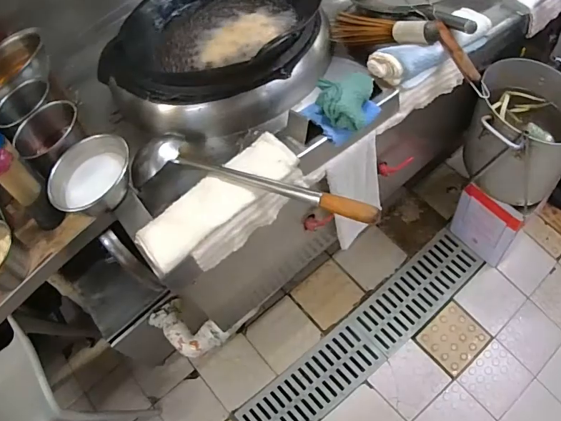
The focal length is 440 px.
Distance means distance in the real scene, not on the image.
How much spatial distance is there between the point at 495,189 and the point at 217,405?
3.736ft

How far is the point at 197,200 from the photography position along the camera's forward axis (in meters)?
0.747

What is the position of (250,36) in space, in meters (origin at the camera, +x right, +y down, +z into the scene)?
(-0.071, -0.386, 0.926)

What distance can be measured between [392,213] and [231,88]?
972 millimetres

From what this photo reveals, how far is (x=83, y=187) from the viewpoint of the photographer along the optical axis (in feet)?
2.522

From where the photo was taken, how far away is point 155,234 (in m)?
0.717

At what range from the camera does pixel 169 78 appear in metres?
0.839

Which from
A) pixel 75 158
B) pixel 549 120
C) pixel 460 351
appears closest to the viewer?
pixel 75 158

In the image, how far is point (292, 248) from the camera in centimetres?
142.9

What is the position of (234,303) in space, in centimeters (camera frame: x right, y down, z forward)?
(-11.8, 23.5, 110.4)

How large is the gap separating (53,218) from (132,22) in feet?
1.650

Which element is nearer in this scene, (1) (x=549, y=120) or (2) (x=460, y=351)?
(1) (x=549, y=120)

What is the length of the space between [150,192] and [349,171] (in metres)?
0.416

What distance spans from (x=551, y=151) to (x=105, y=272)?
1.265m

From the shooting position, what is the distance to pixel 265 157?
0.781m

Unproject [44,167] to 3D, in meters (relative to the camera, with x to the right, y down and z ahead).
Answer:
(-0.466, -0.093, 0.779)

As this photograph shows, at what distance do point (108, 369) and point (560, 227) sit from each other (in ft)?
6.058

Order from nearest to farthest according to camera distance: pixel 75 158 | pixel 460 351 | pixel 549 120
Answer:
1. pixel 75 158
2. pixel 549 120
3. pixel 460 351

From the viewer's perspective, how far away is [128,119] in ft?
3.255

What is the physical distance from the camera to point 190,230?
71.4cm

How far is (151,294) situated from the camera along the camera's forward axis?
1.128 metres
